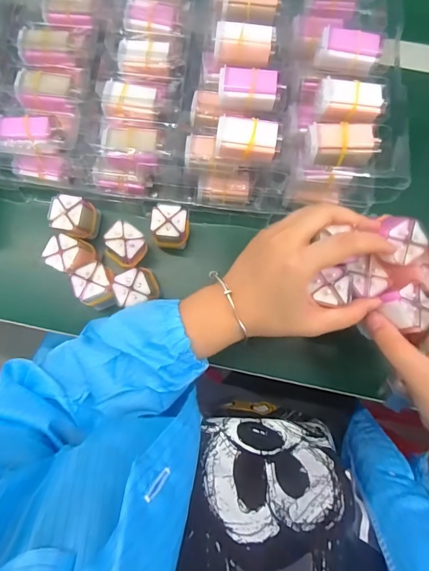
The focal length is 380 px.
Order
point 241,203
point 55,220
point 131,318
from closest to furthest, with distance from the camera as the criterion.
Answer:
point 131,318, point 55,220, point 241,203

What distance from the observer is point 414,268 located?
0.997 feet

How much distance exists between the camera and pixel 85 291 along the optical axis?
1.157 ft

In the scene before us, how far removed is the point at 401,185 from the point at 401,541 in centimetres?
25.9

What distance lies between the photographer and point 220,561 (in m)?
0.22

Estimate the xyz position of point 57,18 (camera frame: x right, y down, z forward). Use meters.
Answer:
(-0.174, -0.297, 0.370)

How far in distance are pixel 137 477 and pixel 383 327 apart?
21.1cm

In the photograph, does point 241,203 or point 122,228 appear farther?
point 241,203

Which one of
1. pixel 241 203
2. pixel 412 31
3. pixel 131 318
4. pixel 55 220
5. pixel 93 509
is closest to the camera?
pixel 93 509

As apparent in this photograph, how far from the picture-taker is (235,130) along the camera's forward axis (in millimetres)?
327

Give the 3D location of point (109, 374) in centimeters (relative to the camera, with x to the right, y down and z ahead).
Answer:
(-8.3, 6.5, 30.6)

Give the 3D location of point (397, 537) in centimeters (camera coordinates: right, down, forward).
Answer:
(10.3, 13.9, 24.6)

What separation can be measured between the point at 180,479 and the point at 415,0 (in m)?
0.81

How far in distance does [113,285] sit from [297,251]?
0.17 metres

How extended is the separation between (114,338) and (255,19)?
341mm

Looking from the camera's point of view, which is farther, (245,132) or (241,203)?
(241,203)

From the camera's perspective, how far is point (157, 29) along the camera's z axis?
14.82 inches

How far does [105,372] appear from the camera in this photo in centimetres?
30.6

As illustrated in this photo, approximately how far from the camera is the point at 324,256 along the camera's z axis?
27.4 cm

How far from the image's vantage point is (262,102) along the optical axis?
1.123 feet

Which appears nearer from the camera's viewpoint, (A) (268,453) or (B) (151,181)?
(A) (268,453)

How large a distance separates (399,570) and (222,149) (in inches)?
12.04

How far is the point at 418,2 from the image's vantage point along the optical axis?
61.0 centimetres
